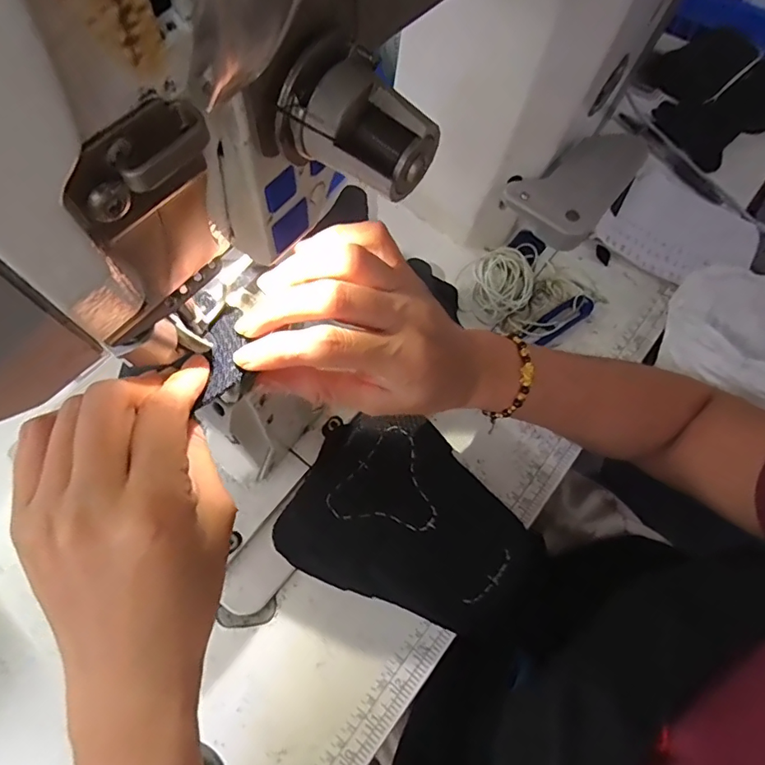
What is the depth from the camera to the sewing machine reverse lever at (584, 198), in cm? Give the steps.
Opposite edges: (520, 224), (648, 150)
Physical size across the line of sight ~ 11.7 cm
Size in the image = sqrt((648 - 520)**2 + (224 - 150)**2) = 148 px
Focal length ~ 500 px
Depth = focal length * physical size / size in the image = 500 * 11.7 / 148 = 39.5 cm
